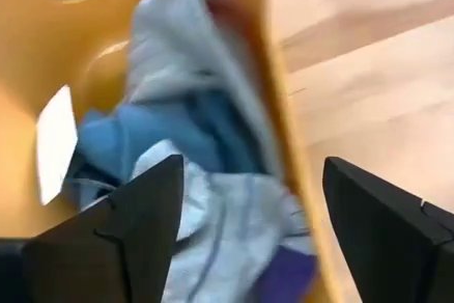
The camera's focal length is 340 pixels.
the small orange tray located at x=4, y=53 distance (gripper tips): 15 centimetres
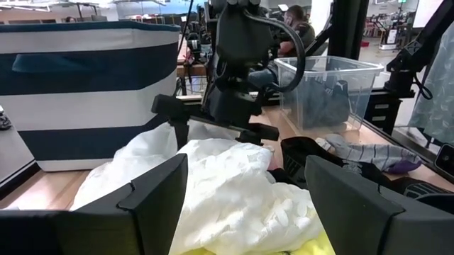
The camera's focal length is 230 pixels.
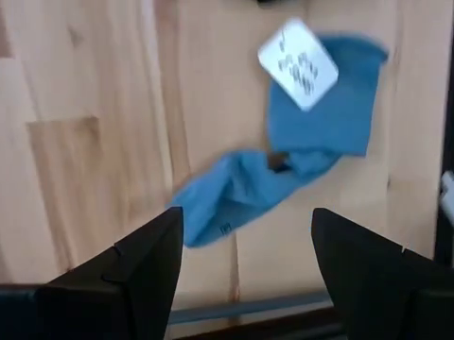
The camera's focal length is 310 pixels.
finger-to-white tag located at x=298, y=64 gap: 14 centimetres
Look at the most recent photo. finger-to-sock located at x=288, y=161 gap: 13 centimetres
